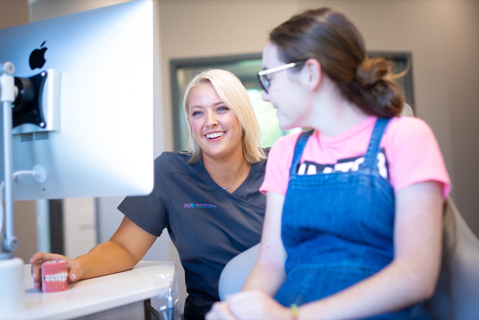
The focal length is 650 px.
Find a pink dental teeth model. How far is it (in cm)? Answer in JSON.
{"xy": [54, 276], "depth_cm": 156.4}
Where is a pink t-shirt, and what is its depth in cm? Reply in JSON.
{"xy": [350, 150], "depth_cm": 146.7}
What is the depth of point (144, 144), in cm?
145.4
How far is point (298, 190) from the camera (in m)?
1.516
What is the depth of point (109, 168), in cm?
148.2
